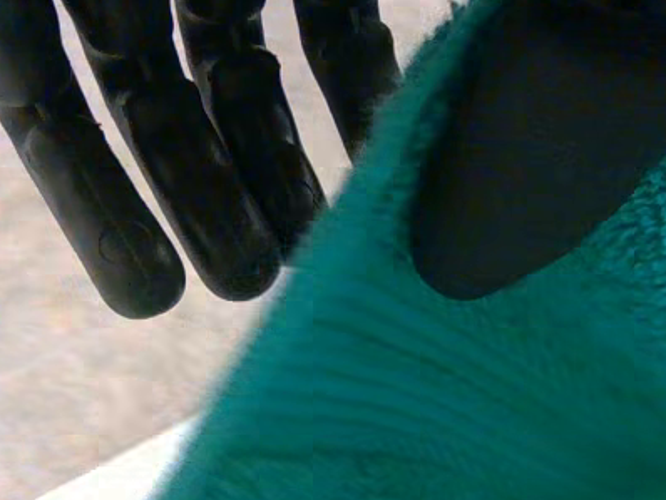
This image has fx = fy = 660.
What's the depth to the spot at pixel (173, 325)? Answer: 64.0 centimetres
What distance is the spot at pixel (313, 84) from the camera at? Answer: 68.0 centimetres
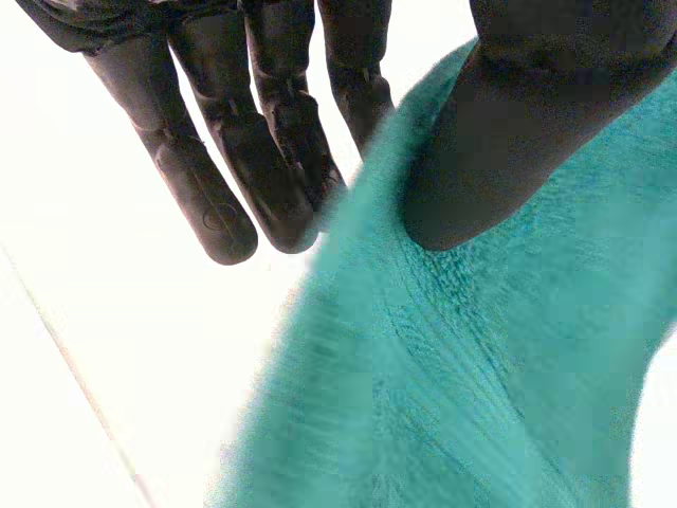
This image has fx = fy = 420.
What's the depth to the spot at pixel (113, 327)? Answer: 64.6 centimetres
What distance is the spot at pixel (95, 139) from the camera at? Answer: 63.9 centimetres
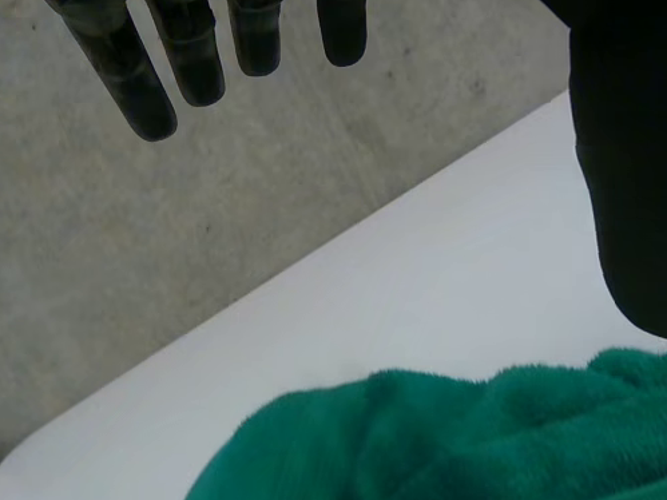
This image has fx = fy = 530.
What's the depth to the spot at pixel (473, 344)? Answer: 40.0 centimetres
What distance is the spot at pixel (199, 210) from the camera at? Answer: 65.5 centimetres
